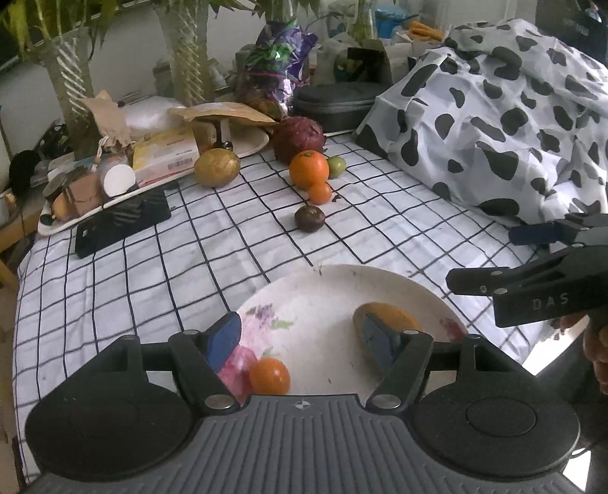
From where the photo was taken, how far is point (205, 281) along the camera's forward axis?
26.6 cm

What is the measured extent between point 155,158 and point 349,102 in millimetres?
329

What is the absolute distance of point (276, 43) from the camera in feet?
1.300

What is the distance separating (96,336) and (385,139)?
0.488 m

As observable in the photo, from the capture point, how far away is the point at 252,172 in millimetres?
399

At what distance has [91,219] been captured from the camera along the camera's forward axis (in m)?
0.314

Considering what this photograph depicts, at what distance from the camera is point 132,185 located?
35.5 centimetres

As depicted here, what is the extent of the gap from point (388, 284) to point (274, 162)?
274 millimetres

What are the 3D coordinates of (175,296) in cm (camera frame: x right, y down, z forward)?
(-12.2, 4.2, 25.2)

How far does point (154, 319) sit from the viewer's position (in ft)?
0.767

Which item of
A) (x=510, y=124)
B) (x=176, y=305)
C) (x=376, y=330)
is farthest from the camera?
(x=510, y=124)

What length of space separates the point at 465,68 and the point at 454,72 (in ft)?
0.150

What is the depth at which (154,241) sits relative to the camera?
0.303 metres

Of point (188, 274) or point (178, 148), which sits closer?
point (188, 274)

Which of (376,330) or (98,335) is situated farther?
(98,335)

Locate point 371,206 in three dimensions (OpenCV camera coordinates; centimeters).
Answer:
(8.8, -5.9, 34.6)

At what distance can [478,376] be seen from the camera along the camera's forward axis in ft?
0.206

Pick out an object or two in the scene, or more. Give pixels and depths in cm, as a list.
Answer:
- floral plate (327, 289): 23.8 cm
